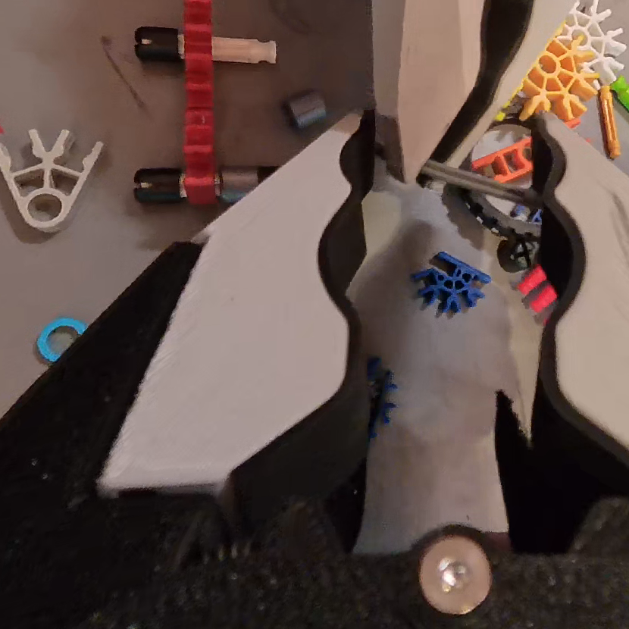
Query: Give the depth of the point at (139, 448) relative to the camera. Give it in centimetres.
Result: 7.6 cm or so.
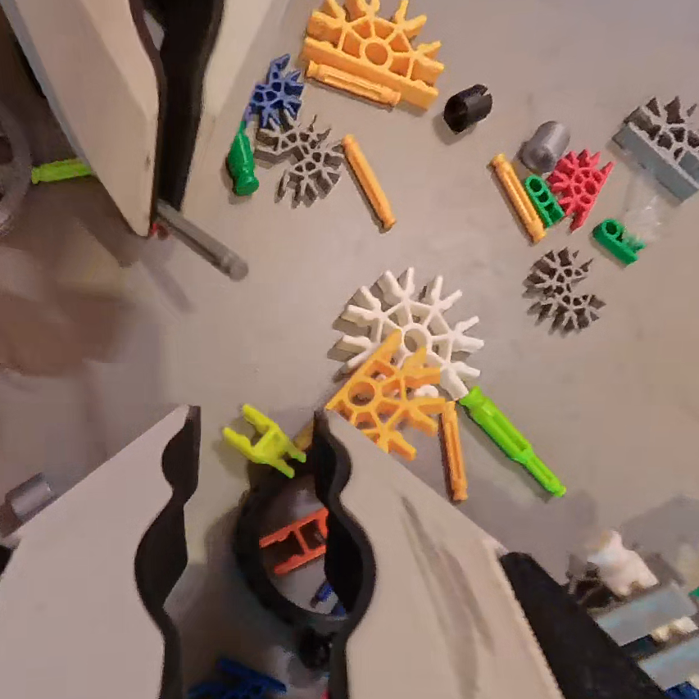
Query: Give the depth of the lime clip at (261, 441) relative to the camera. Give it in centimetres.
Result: 15.2 cm or so.
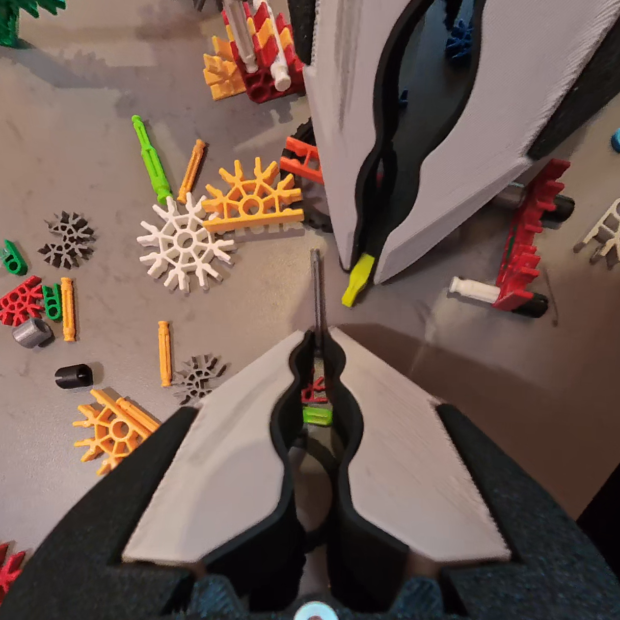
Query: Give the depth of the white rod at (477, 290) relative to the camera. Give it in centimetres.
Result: 14.5 cm or so.
